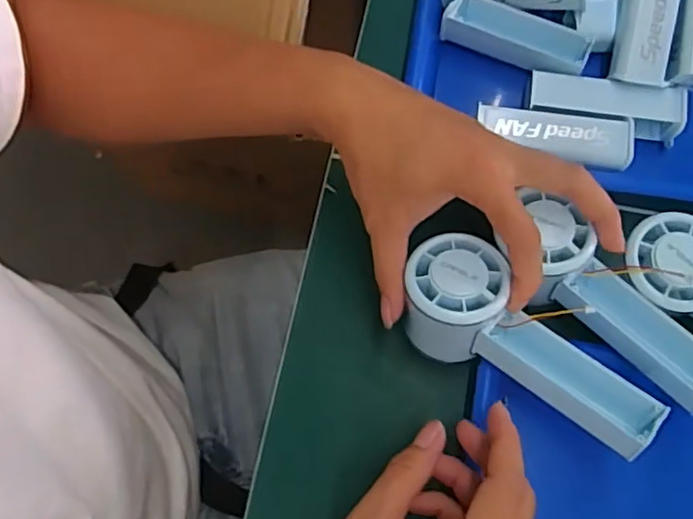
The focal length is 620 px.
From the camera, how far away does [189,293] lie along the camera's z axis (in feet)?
1.837

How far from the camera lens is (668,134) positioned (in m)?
0.401

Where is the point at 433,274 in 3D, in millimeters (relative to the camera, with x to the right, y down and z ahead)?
(47, 8, 335)

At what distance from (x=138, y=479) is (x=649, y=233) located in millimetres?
327

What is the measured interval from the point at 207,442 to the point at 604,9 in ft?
1.411

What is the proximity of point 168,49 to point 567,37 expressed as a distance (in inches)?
10.18

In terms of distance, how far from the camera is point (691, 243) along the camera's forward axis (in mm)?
341

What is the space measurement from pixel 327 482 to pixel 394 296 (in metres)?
0.119

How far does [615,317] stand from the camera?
1.130 feet

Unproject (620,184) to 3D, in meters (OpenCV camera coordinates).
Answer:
(0.175, -0.048, 0.390)

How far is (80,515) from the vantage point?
0.311m

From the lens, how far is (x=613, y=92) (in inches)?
15.86

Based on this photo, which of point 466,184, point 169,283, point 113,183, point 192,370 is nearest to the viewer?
point 466,184

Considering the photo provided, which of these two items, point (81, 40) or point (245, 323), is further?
point (245, 323)

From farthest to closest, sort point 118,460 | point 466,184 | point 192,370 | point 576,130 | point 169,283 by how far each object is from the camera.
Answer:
1. point 169,283
2. point 192,370
3. point 576,130
4. point 118,460
5. point 466,184

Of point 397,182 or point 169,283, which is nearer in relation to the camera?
point 397,182

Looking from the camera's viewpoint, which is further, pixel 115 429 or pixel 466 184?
pixel 115 429

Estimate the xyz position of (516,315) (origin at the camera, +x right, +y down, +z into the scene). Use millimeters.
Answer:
(94, 31, 340)

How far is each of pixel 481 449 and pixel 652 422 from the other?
0.283ft

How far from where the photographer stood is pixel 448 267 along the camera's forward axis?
33.4 centimetres

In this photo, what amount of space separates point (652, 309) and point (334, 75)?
0.216 m

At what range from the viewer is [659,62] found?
1.304ft

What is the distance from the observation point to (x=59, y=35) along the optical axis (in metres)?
0.344
